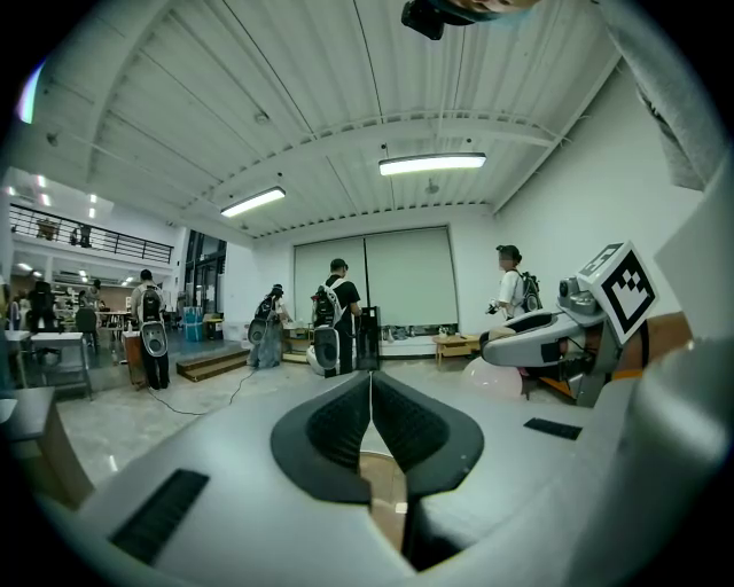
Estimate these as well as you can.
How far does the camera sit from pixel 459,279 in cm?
317 centimeters.
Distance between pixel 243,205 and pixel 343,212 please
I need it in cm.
193 centimeters.
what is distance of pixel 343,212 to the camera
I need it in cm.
342 centimeters.
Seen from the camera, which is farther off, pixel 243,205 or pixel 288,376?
Pixel 288,376.
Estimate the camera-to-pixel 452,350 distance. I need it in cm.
250 centimeters.
